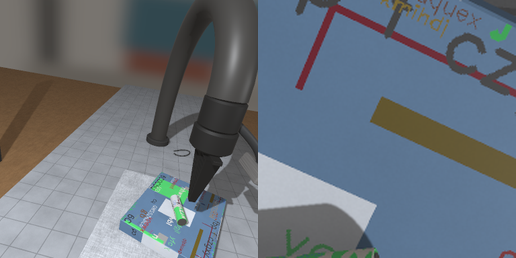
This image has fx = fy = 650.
10 cm — is point <348, 50> closer than that to the camera? Reply YES or NO.
NO
Are the camera and point <352, 80> separated by more than 31 cm? Reply YES or NO.
NO
Find the distance between point <319, 96> and the camera. Roughly is fine. Reply in plain English.
Roughly 15 cm from the viewpoint.
Quick one: depth of point <450, 155>? Roughly is fine. Reply in plain English.
About 16 cm from the camera.
